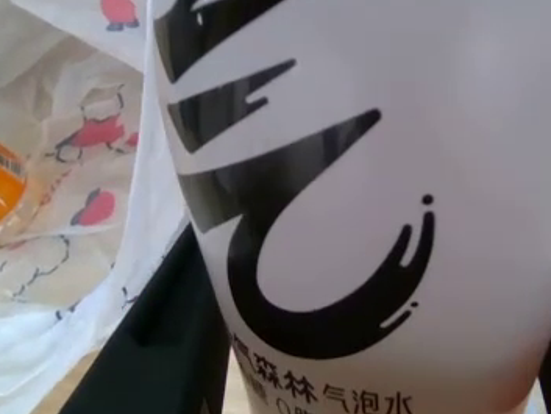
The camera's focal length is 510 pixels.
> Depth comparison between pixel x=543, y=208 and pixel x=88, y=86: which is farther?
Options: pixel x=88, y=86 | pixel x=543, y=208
pixel x=88, y=86
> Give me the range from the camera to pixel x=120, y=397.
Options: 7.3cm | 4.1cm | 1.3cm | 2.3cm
7.3cm
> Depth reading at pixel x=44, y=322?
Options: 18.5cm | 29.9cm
29.9cm
